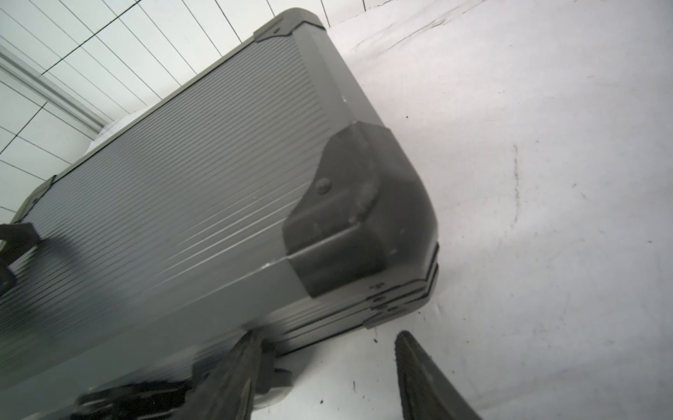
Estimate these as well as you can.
The distance between the camera and the spot at pixel <82, 80> comes out to 517 mm.
The picture puts the spot at pixel <456, 86> at a depth of 216 mm.
A string stretched from the spot at pixel <82, 80> to the spot at pixel <466, 77> would measure 750 mm.
The camera is separated from the spot at pixel <466, 77> by 216 mm.
Between the spot at pixel <64, 141> and the spot at pixel <468, 288>, the greater distance from the camera belongs to the spot at pixel <64, 141>.
Between the spot at pixel <84, 79> and the spot at pixel <560, 100>, the one closer to the camera is the spot at pixel <560, 100>.
The estimated distance from the spot at pixel <84, 79> to the spot at pixel <560, 100> is 806 mm.
